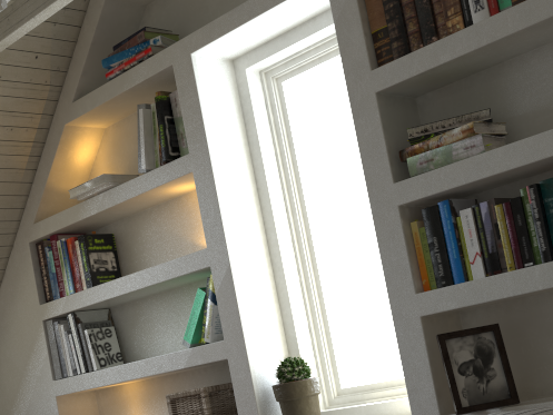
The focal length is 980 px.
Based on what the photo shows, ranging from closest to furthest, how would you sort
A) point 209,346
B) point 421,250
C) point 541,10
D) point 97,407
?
point 541,10 < point 421,250 < point 209,346 < point 97,407

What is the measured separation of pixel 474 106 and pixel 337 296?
2.86 feet

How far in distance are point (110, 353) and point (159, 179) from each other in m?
0.82

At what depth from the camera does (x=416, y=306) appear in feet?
9.11

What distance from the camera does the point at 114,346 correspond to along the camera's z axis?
12.8 feet

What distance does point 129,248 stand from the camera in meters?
3.93

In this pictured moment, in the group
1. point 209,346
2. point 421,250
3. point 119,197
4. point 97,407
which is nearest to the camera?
point 421,250

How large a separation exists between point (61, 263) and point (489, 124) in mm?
1932

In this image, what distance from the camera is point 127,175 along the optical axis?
373 cm

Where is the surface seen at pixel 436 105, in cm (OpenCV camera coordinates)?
(47, -30, 298)

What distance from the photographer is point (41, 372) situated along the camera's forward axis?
158 inches

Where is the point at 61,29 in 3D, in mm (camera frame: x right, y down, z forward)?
(-807, -661, 3738)

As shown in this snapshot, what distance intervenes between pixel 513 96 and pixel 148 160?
1.33m

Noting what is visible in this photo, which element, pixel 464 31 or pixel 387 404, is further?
pixel 387 404

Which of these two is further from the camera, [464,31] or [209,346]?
[209,346]

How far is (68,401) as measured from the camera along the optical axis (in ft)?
13.1

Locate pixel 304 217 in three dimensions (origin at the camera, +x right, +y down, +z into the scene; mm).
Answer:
(96, 38, 3457)

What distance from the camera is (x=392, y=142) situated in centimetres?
288

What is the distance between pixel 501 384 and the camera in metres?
2.62

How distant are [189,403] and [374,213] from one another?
1006mm

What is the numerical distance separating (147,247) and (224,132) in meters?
0.69

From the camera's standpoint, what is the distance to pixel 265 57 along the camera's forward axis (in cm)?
344
